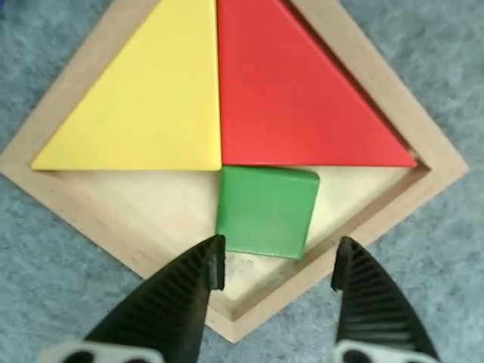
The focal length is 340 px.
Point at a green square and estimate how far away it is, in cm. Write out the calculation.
Pixel: (266, 211)
Endpoints: (219, 205), (311, 216)
Size in the image = √((311 - 219)² + (216 - 205)²) = 93 px
True size ≈ 3.5 cm
Distance from the camera = focal length · true size / size in the image = 340 · 3.5 / 93 = 12.8 cm
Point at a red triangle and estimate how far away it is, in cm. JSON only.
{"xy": [294, 99], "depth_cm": 11.1}
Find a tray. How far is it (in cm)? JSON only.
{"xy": [423, 182], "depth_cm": 12.1}
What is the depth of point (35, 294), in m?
0.15
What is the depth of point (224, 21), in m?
0.10
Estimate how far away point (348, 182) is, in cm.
12.8
